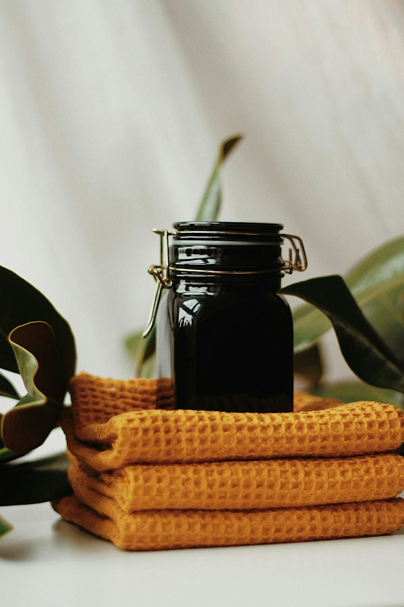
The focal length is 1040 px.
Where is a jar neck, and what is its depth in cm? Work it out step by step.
Pixel: (224, 283)
Endpoints: (172, 284), (280, 284)
Size in the image = 280 - 172 = 108 px
Real size ~ 7.7 cm
Depth = focal length * real size / size in the image = 1040 * 7.7 / 108 = 74.1 cm
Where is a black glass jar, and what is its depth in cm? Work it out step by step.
Pixel: (227, 316)
Endpoints: (217, 223), (234, 409)
Size in the image = sqrt((234 - 217)**2 + (409 - 223)**2) = 187 px
Real size ~ 13.2 cm
Depth = focal length * real size / size in the image = 1040 * 13.2 / 187 = 73.4 cm
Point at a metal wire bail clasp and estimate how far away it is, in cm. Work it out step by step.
Pixel: (159, 278)
Endpoints: (147, 336), (166, 231)
Size in the image = sqrt((166 - 147)**2 + (336 - 231)**2) = 107 px
Real size ~ 8.1 cm
Depth = focal length * real size / size in the image = 1040 * 8.1 / 107 = 78.7 cm
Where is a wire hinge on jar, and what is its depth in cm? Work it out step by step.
Pixel: (167, 269)
Endpoints: (154, 277), (303, 247)
Size in the image = sqrt((303 - 154)**2 + (277 - 247)**2) = 152 px
Real size ~ 11.5 cm
Depth = focal length * real size / size in the image = 1040 * 11.5 / 152 = 78.7 cm
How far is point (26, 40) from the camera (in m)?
1.148
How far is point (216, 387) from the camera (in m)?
0.729
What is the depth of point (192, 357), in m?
0.731
